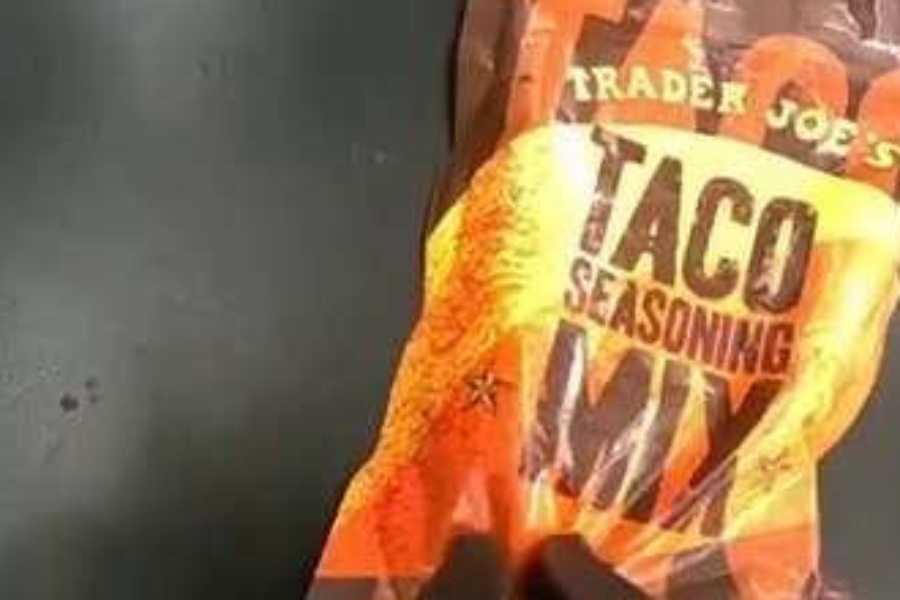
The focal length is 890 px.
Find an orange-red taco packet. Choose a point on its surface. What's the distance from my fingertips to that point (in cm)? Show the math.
Where the fingertips would meet: pixel (532, 584), depth ≈ 10.9 cm
Orange-red taco packet: pixel (715, 91), depth ≈ 12.5 cm
Ahead = object depth − fingertip depth = 12.5 − 10.9 = 1.6 cm
Right of the fingertips ≈ 2.8 cm
Down from the fingertips ≈ -6.7 cm
Total distance = √(ahead² + right² + down²) = √(1.6² + 2.8² + (-6.7)²) = 7.4 cm
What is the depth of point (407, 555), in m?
0.111
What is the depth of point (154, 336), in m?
0.114
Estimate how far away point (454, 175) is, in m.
0.124
